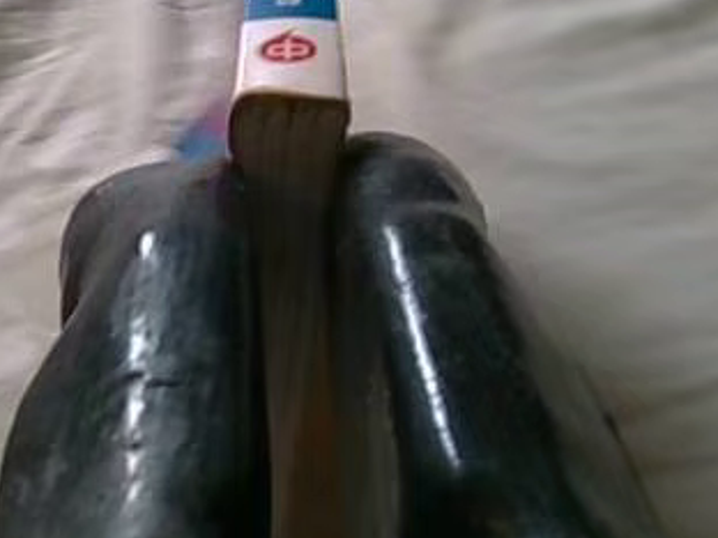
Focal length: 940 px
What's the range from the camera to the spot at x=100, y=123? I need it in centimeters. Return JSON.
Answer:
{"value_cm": 36.1}
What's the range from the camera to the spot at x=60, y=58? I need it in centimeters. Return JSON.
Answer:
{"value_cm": 39.7}
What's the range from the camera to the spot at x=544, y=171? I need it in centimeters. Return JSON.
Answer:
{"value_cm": 30.0}
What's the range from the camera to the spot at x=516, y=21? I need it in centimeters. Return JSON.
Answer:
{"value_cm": 35.9}
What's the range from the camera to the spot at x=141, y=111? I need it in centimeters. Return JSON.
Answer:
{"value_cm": 36.1}
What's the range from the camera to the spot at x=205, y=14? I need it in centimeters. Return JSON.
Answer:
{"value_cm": 40.4}
